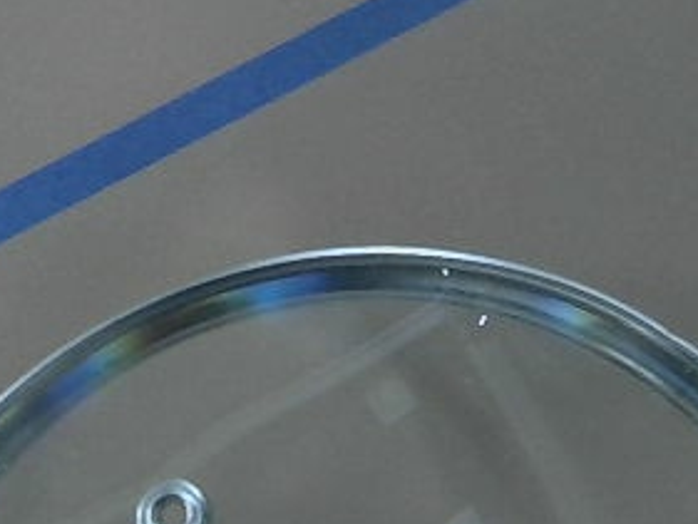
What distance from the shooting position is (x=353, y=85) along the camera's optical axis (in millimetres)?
245

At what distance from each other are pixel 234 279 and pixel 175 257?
0.025 m

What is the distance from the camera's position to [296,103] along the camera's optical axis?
0.800 feet

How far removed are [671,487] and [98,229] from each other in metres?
0.127

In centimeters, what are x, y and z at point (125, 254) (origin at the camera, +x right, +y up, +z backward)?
(-4.6, 0.2, -23.9)

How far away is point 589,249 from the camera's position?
245 mm

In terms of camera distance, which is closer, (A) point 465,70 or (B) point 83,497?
(B) point 83,497

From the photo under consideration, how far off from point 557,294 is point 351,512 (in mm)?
59

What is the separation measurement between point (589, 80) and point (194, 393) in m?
0.107

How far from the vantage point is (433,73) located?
24.6 centimetres

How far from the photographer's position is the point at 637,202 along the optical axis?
0.247 m

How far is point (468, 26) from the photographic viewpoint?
24.8 cm

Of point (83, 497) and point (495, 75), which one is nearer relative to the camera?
point (83, 497)

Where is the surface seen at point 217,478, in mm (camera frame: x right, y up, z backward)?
(-26, -42, -229)

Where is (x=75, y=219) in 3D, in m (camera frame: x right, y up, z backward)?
(-0.057, 0.009, -0.239)

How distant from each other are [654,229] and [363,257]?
0.068 meters

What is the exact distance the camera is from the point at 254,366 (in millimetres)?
229

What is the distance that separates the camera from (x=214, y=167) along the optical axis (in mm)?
242

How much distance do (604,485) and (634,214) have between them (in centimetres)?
5.7

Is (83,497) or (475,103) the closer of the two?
(83,497)

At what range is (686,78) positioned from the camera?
0.821 ft
